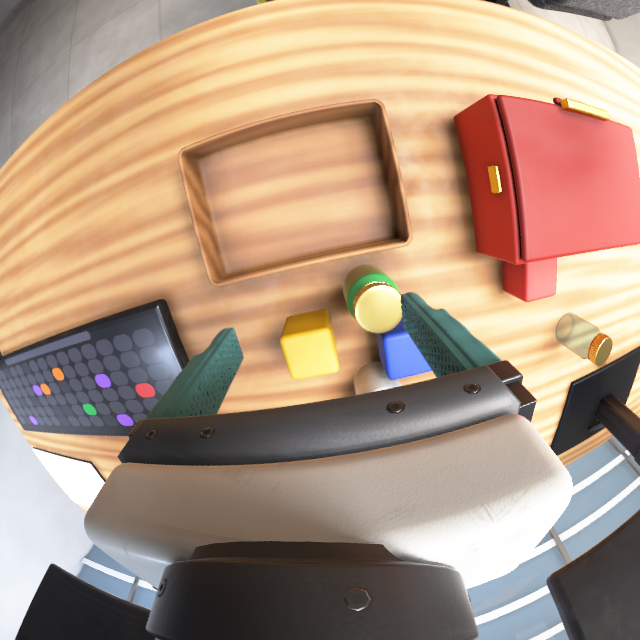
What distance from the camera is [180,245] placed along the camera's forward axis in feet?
1.059

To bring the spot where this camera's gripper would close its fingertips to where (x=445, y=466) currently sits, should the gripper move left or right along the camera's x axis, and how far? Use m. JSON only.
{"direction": "right", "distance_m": 0.024}

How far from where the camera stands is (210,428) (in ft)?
0.233

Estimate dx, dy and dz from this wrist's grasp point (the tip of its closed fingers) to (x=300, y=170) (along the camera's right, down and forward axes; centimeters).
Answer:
(-2.1, -17.3, 10.4)

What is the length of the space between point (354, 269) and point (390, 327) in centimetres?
9.1

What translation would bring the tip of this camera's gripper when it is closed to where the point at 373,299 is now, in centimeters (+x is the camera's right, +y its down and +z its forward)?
(4.9, -2.3, 6.9)

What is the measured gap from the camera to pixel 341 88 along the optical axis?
0.841 feet

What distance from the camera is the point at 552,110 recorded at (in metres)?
0.167

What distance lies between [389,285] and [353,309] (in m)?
0.042

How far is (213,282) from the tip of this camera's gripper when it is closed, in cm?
16.0

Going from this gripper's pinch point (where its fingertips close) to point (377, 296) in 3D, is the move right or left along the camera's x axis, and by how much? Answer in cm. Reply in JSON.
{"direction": "right", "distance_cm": 5.3}

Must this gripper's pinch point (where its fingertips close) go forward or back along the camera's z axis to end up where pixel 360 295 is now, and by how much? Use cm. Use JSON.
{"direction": "forward", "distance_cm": 6.9}

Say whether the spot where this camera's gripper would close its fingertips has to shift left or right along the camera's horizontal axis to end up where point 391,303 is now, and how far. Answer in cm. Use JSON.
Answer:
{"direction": "right", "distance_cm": 6.7}

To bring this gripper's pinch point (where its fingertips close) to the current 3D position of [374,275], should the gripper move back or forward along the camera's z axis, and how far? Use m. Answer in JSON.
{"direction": "forward", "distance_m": 0.090}

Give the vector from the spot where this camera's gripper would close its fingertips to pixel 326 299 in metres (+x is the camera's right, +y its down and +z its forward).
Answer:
(0.009, -0.030, 0.163)

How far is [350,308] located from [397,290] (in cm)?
5.1

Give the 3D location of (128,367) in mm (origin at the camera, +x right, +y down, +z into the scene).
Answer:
(-287, 71, 357)

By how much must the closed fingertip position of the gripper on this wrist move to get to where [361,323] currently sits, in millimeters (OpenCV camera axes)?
(39, -2, 78)

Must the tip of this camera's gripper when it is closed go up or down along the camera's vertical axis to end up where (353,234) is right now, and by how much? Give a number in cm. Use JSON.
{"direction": "up", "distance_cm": 10.3}

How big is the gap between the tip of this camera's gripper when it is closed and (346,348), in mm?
193
